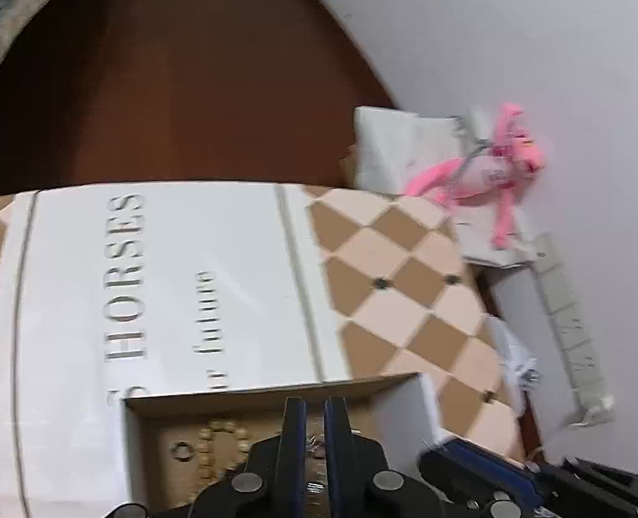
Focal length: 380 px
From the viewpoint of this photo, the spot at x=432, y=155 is 89.6 cm away.
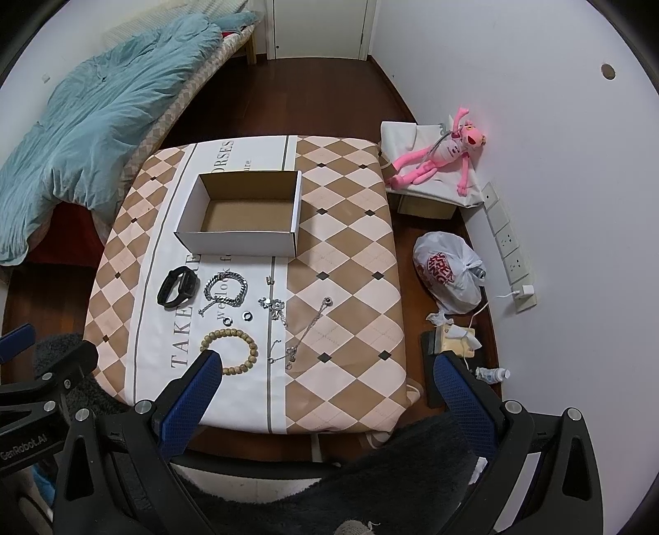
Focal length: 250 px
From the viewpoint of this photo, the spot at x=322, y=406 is 30.8 cm away.
